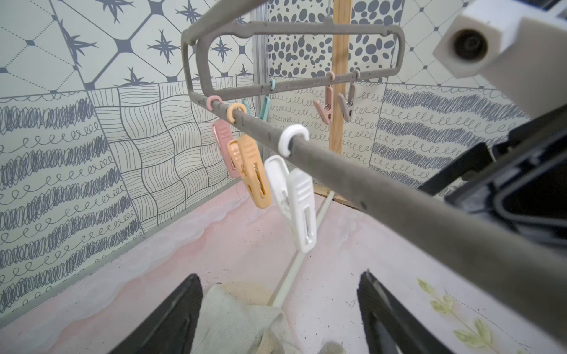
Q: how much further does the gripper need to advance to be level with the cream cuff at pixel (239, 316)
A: 3.2 inches
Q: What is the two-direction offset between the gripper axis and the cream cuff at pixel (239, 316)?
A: left 1.9 inches / down 6.8 inches
